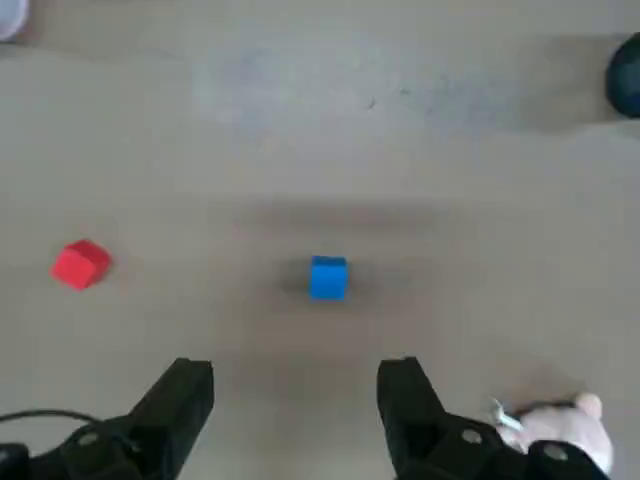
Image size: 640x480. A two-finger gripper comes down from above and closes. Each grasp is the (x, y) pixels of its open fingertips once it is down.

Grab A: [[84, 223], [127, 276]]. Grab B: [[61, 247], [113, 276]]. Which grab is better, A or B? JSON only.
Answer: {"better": "B", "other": "slips"}

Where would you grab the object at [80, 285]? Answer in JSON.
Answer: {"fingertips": [[67, 289], [103, 230]]}

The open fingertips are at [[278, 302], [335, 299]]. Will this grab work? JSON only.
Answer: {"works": false, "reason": "finger_hits_object"}

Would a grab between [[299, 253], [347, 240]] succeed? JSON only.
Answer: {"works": false, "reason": "slips"}

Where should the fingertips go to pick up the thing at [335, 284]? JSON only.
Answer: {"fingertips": [[302, 273], [354, 275]]}

